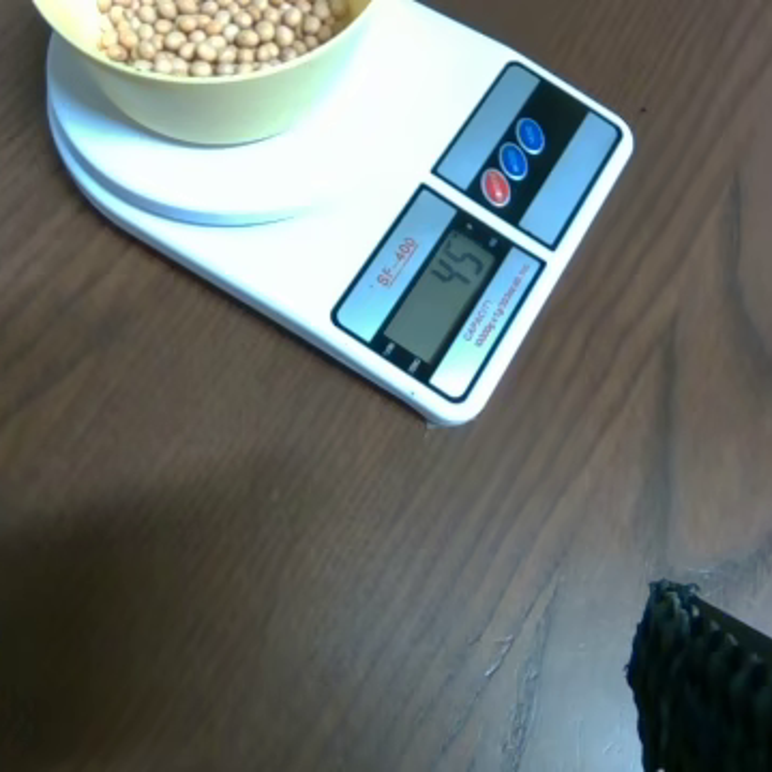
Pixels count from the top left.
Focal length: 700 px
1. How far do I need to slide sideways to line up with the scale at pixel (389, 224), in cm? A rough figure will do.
3 right
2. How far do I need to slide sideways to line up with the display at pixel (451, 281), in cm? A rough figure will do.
5 right
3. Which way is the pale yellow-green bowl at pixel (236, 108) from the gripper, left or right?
left
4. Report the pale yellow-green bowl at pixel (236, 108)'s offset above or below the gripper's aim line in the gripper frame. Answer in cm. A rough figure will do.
5 up
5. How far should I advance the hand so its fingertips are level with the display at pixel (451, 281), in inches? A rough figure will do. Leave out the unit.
7
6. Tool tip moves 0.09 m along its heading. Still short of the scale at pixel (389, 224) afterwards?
yes
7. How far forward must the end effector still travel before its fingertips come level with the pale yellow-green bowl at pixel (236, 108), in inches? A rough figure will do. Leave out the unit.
6
